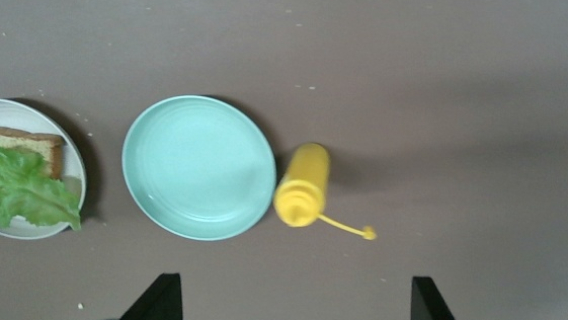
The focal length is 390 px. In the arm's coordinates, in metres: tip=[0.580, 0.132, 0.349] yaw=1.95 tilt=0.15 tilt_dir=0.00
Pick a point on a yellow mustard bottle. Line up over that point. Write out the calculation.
Yellow mustard bottle: at (300, 195)
Going straight down, the gripper lands at: (330, 118)
Gap right in the picture: about -0.024 m
Gap up in the picture: about -0.044 m
Picture right, in the arm's axes = (cos(yaw), sin(yaw)) = (cos(1.95), sin(1.95)) = (-0.370, 0.929)
Picture up, in the arm's axes = (-sin(yaw), cos(yaw)) = (-0.929, -0.370)
Move = gap right * picture right + gap up * picture up = -0.024 * (-0.370, 0.929) + (-0.044) * (-0.929, -0.370) = (0.050, -0.006) m
New position = tip + move = (0.580, 0.132) + (0.050, -0.006) = (0.630, 0.126) m
Length of the move = sqrt(0.050^2 + (-0.006)^2) = 0.050 m
Lined up to begin with (within 0.02 m)? 0.050 >= 0.02, so no
